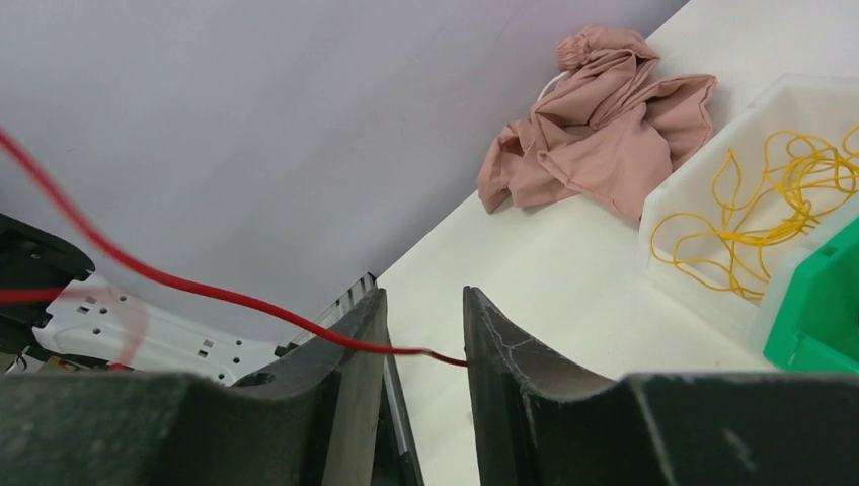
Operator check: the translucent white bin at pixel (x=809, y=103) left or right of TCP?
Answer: right
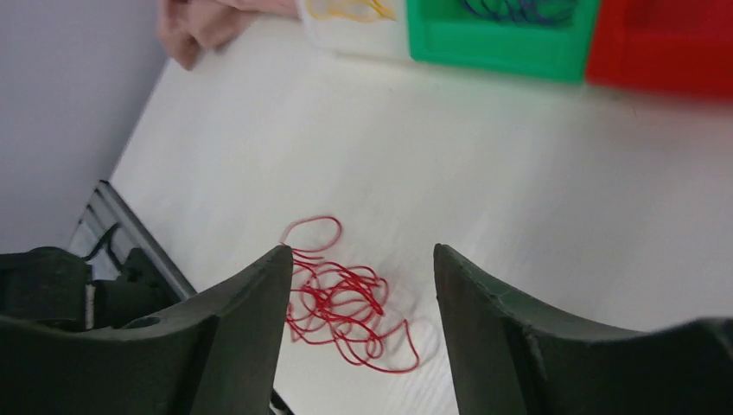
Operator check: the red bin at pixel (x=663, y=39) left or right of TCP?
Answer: right
